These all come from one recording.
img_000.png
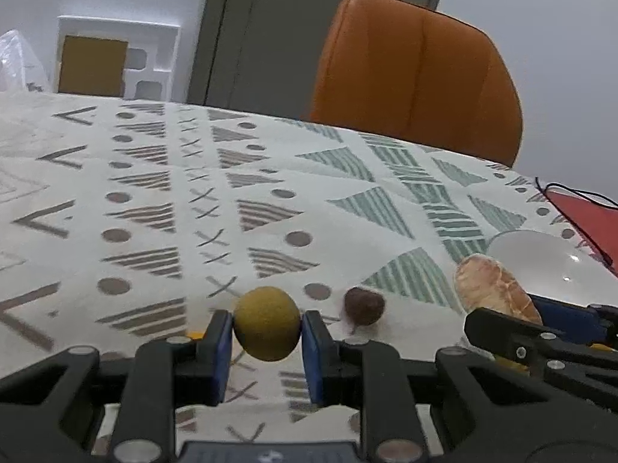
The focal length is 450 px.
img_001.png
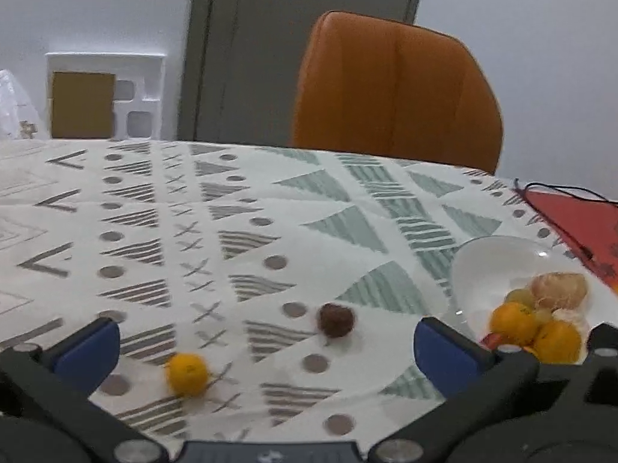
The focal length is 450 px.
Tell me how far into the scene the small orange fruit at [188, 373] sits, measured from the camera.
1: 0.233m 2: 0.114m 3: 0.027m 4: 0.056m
1
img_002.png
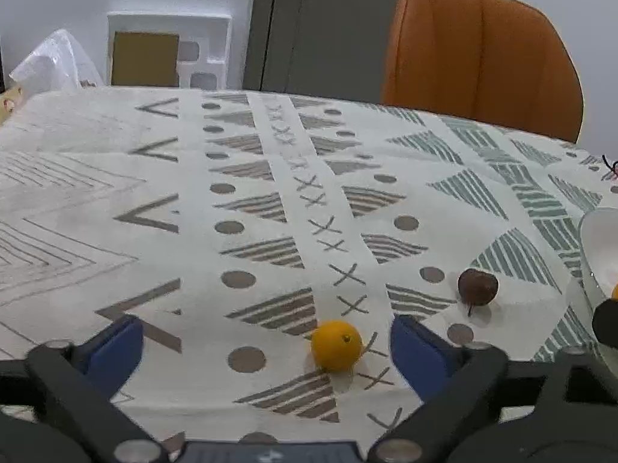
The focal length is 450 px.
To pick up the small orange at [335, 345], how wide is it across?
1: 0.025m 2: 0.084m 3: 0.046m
1
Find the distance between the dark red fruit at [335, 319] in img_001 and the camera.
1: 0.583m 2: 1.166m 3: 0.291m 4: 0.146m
3
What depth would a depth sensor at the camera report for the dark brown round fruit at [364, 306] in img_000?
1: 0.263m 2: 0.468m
1
